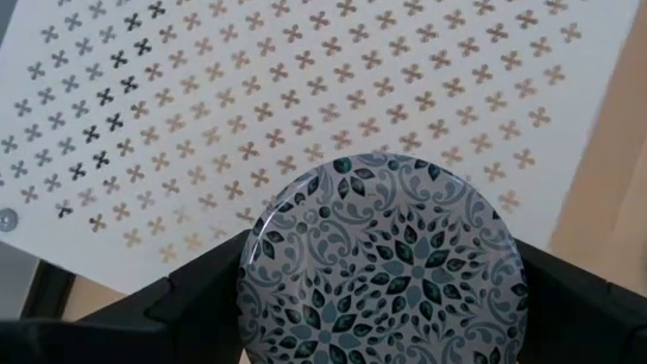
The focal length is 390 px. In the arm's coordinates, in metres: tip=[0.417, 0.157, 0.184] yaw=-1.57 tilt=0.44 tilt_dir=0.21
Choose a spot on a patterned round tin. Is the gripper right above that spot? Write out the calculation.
Patterned round tin: pixel (382, 286)
Spot straight below the gripper: (372, 248)
Error right in the picture ≈ 0.002 m
Error up in the picture ≈ -0.005 m
Picture right, in the arm's axes = (cos(yaw), sin(yaw)) = (cos(-1.57), sin(-1.57)) = (0.001, -1.000)
Picture up, in the arm's axes = (-sin(yaw), cos(yaw)) = (1.000, 0.001)
Move = error right * picture right + error up * picture up = 0.002 * (0.001, -1.000) + (-0.005) * (1.000, 0.001) = (-0.005, -0.002) m
New position = tip + move = (0.417, 0.157) + (-0.005, -0.002) = (0.412, 0.155) m
Length of the move = sqrt((-0.005)^2 + (-0.002)^2) = 0.005 m
Lined up (within 0.02 m)? 0.005 < 0.02, so yes
